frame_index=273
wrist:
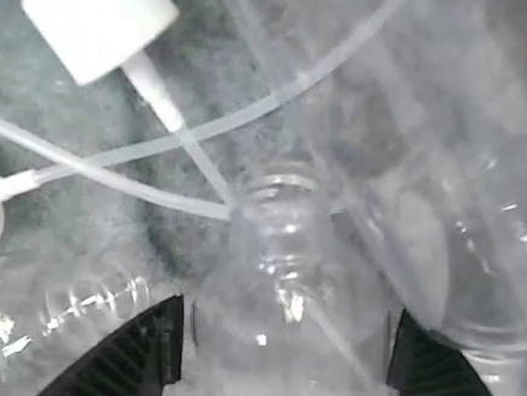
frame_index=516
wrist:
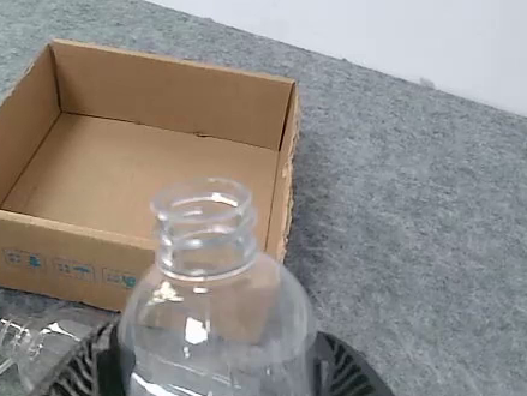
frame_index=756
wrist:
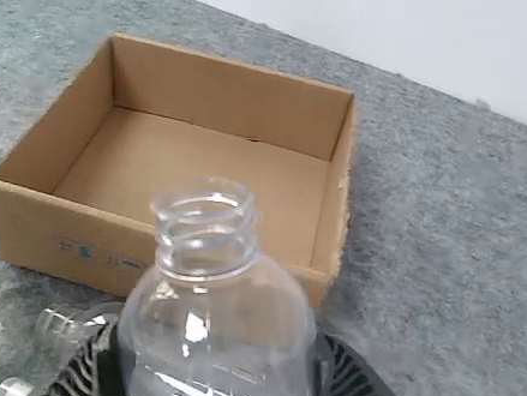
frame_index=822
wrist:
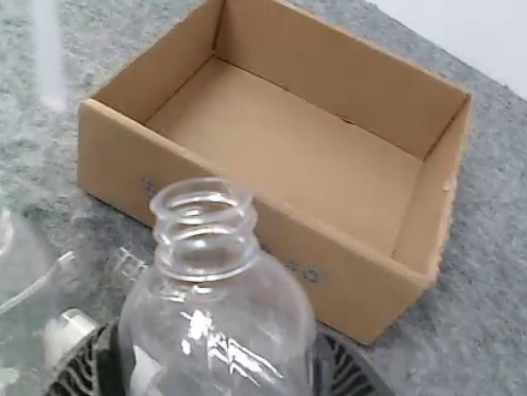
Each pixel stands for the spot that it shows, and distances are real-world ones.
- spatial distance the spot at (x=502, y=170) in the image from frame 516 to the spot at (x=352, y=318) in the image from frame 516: 6.8 inches
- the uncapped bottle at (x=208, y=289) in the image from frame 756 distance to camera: 4.4 inches
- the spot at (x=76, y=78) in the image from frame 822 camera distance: 11.7 inches
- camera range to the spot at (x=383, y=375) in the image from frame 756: 9.8 inches
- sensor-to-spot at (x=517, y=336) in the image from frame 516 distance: 11.0 inches
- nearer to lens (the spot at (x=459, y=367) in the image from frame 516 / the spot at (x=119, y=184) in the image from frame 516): The spot at (x=459, y=367) in the image from frame 516
